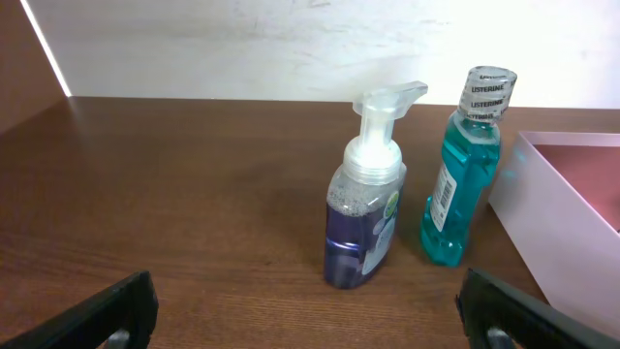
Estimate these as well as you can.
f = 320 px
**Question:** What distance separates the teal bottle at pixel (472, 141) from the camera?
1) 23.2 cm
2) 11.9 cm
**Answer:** 1)

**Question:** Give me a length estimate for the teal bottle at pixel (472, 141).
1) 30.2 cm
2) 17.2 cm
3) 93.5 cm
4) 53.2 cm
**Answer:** 2)

